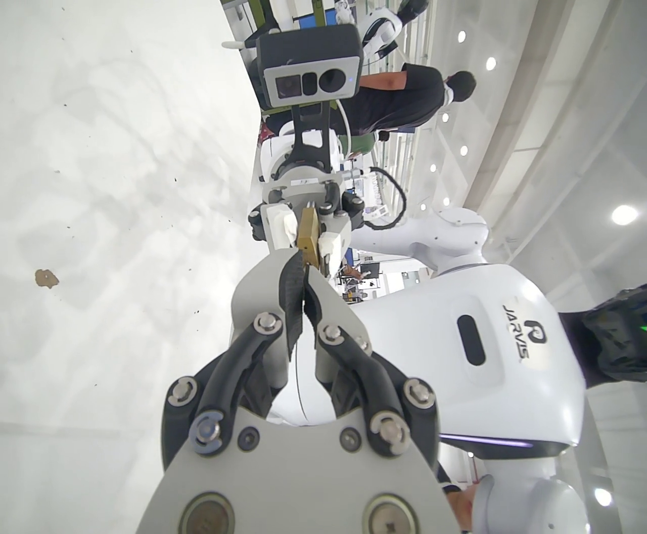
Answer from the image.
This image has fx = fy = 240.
**Distance of the point at (190,172) relative to the point at (243,425)?
a. 0.320 meters b. 0.179 meters**
a

**How far is the point at (529,430) from me, looking through this camera?
a. 0.584 meters b. 0.276 meters c. 0.849 meters d. 0.402 meters**
b

**camera to the point at (142,276) distance pls
a. 0.440 meters b. 0.219 meters**
b

**Could you work out the distance between the point at (142,276) and the point at (529,430)?
a. 0.185 meters b. 0.297 meters c. 0.764 meters d. 0.476 meters**
d

